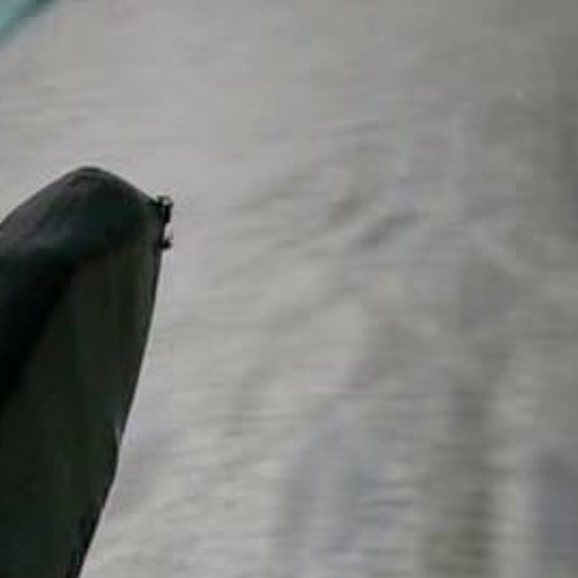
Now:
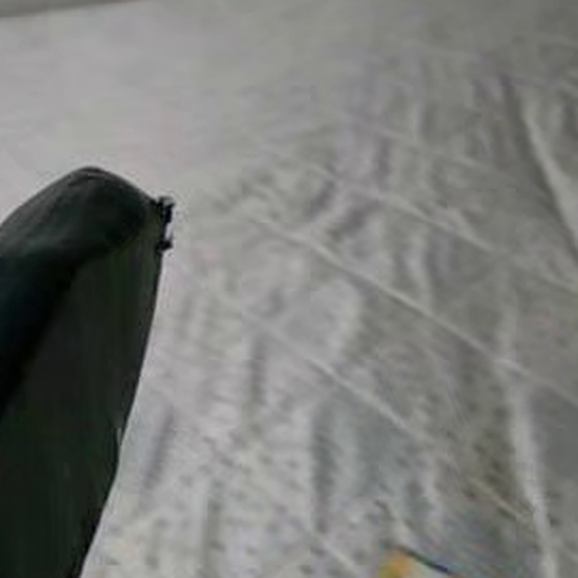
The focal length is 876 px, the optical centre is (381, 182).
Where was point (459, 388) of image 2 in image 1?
[455, 438]
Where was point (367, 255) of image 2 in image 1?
[388, 272]
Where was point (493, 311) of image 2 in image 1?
[509, 349]
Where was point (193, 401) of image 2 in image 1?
[183, 423]
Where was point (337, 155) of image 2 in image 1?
[379, 155]
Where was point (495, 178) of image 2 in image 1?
[542, 191]
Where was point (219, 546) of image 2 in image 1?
out of view
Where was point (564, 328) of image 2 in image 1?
out of view
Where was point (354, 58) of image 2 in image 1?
[419, 45]
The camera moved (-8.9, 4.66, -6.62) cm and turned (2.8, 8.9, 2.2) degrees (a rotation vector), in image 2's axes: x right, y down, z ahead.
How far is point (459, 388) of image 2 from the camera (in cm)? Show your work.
Same point in image 1: (455, 438)
Lens distortion: small
Without the rotation = (455, 438) rotated by (-2.8, -8.9, -2.2) degrees = (329, 484)
Disparity in x = 329 - 459 = -130 px
Pixels from centre = 329 - 381 = -52 px
Depth = (focal length · move right - pixels from centre · move ahead) / disparity = (876 · (-8.9) - (-52) · (-6.62)) / (-130) = (-7796.4 - 344.24) / (-130) = -8140.64 / (-130) = 62.6 cm
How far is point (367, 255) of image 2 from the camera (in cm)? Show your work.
Same point in image 1: (388, 272)
Lens distortion: small
Without the rotation = (388, 272) rotated by (-2.8, -8.9, -2.2) degrees = (255, 319)
Disparity in x = 255 - 367 = -112 px
Pixels from centre = 255 - 381 = -126 px
Depth = (focal length · move right - pixels from centre · move ahead) / disparity = (876 · (-8.9) - (-126) · (-6.62)) / (-112) = (-7796.4 - 834.12) / (-112) = -8630.52 / (-112) = 77.1 cm
